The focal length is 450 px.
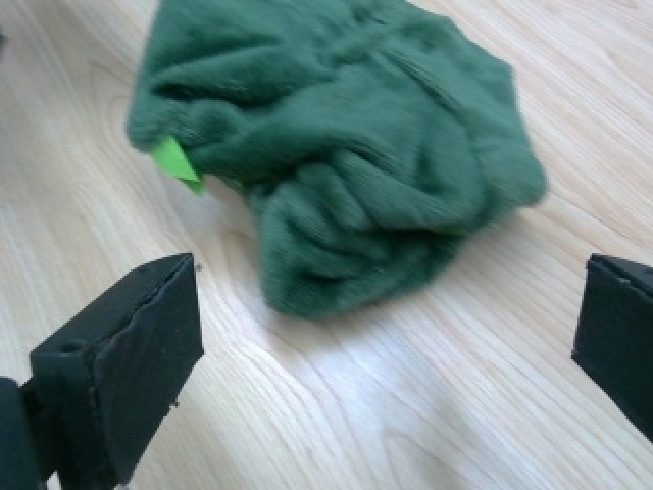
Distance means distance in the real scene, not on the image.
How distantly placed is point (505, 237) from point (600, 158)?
0.071 metres

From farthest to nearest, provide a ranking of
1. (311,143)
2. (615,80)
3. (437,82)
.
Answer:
(615,80) → (437,82) → (311,143)

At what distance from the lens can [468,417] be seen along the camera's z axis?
0.148 m

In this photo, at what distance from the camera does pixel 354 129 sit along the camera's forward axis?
13.5 cm

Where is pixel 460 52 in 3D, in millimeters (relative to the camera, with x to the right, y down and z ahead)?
(52, -75, 168)

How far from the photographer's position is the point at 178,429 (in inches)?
5.81

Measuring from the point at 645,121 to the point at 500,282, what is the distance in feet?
0.420

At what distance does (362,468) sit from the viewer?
0.141 m

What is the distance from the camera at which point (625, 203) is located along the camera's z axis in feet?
0.625

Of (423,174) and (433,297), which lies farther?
(433,297)

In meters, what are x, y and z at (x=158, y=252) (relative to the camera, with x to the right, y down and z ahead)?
(-0.067, 0.003, 0.180)

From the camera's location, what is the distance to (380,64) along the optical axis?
0.532ft

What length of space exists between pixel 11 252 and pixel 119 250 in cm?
4.2

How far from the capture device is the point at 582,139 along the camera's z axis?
209mm

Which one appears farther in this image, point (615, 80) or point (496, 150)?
point (615, 80)

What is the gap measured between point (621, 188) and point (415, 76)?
0.377ft

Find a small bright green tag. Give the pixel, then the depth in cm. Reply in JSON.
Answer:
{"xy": [174, 160], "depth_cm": 14.8}

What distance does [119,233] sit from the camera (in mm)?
184
